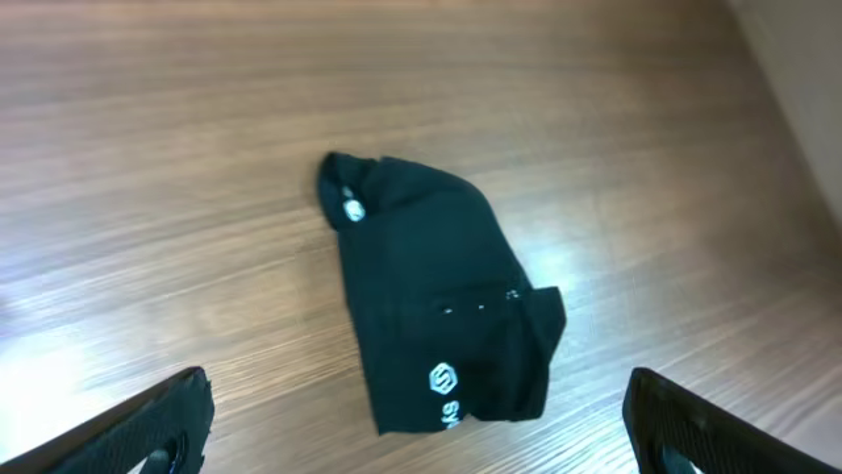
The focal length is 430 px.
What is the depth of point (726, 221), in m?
0.596
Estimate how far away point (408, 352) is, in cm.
34.1
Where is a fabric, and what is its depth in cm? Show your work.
Location: (457, 327)
Edge pixels: (419, 165), (483, 419)
Apparent size = sqrt((483 - 419)**2 + (419 - 165)**2) = 262 px
Real size ~ 22.9 cm
Depth = focal length * real size / apparent size = 430 * 22.9 / 262 = 37.6 cm
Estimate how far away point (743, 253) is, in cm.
59.0
